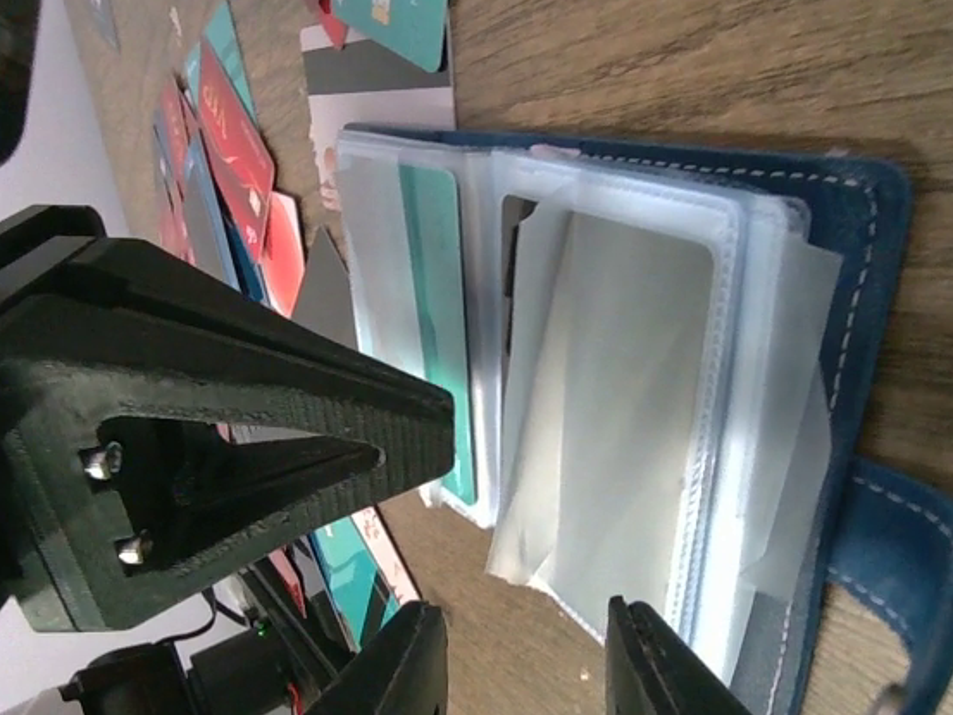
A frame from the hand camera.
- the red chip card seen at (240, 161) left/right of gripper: Left.
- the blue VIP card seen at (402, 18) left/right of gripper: Left.
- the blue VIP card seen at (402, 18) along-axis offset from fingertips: 108 mm.
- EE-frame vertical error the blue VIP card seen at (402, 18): Up by 86 mm.
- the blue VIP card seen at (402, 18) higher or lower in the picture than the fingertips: Higher.
